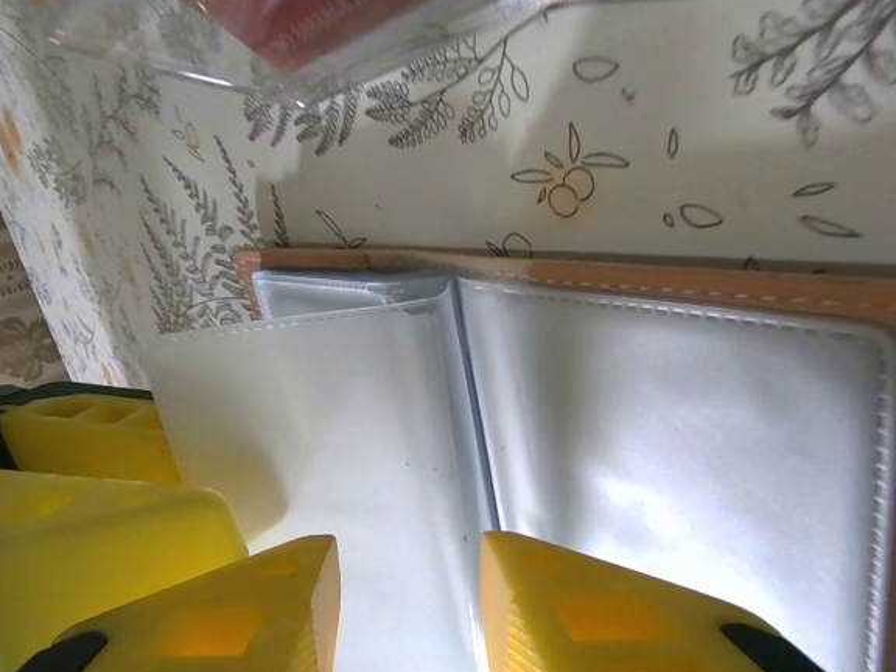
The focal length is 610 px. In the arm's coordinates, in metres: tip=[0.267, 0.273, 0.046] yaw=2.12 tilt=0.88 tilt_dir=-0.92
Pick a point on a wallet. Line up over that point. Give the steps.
Wallet: pixel (417, 402)
Where the gripper would land: (535, 472)
Error right in the picture ≈ -0.019 m
Error up in the picture ≈ 0.011 m
Picture right, in the arm's axes = (cos(yaw), sin(yaw)) = (cos(2.12), sin(2.12)) = (-0.522, 0.853)
Picture up, in the arm's axes = (-sin(yaw), cos(yaw)) = (-0.853, -0.522)
Move = error right * picture right + error up * picture up = -0.019 * (-0.522, 0.853) + 0.011 * (-0.853, -0.522) = (0.001, -0.022) m
Target = tip + move = (0.267, 0.273) + (0.001, -0.022) = (0.268, 0.251) m
Distance to move = sqrt(0.001^2 + (-0.022)^2) = 0.022 m
Lined up before the move (within 0.02 m)? 0.022 >= 0.02, so no
